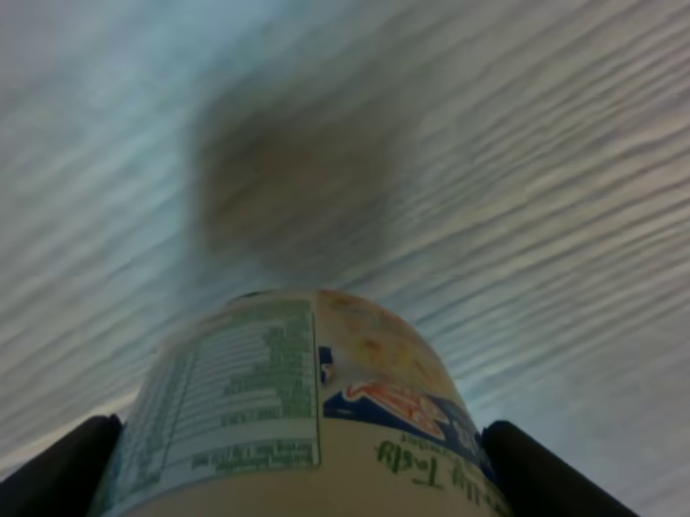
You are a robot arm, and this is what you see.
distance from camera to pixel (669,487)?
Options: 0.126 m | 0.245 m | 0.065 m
0.245 m
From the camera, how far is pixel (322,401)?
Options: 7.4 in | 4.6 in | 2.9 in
2.9 in
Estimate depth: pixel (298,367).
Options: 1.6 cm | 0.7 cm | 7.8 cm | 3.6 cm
7.8 cm
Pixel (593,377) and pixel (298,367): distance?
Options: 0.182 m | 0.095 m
0.182 m
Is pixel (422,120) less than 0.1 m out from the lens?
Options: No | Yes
No
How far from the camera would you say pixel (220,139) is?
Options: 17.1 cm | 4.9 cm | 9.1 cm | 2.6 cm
17.1 cm
